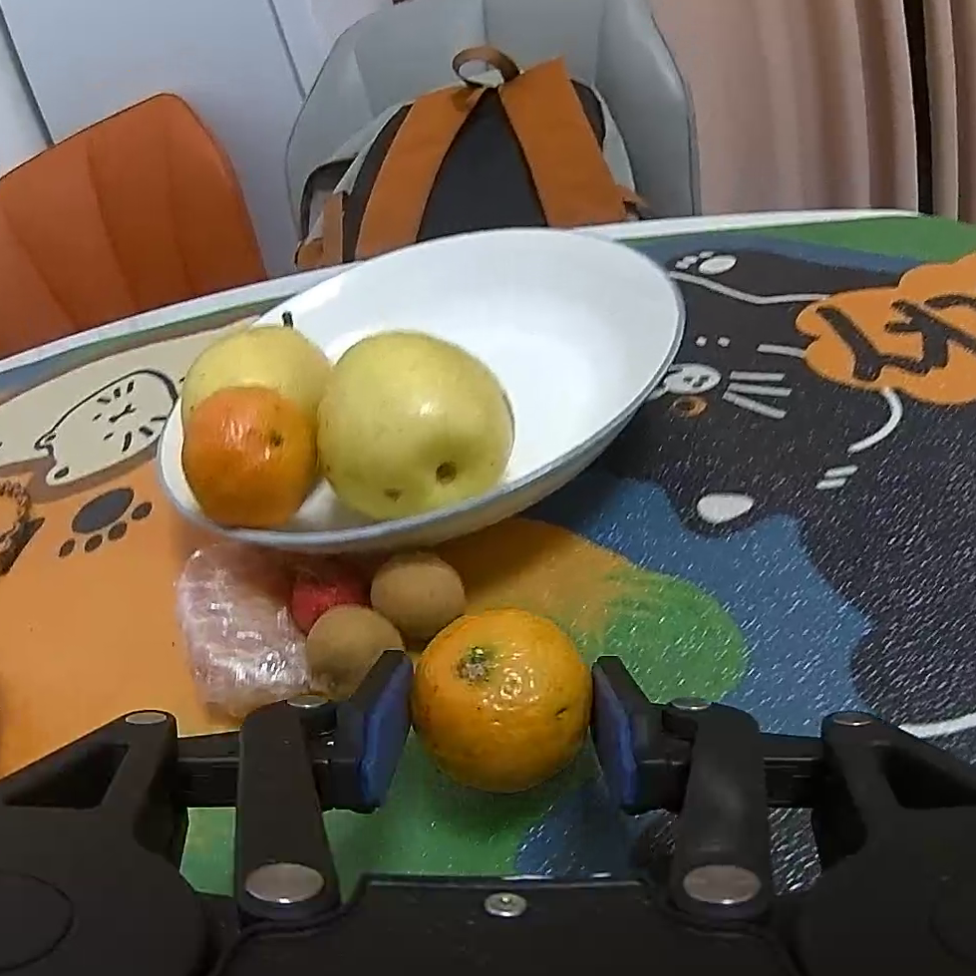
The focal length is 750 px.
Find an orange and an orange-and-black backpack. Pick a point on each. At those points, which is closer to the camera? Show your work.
Orange: at (502, 694), depth: about 12.2 cm
Orange-and-black backpack: at (524, 150), depth: about 62.7 cm
Depths: 12.2 < 62.7
Closer: orange
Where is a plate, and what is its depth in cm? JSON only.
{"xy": [574, 320], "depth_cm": 30.0}
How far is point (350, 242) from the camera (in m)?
0.672
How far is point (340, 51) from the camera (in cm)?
75.1
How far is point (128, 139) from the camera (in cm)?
91.5
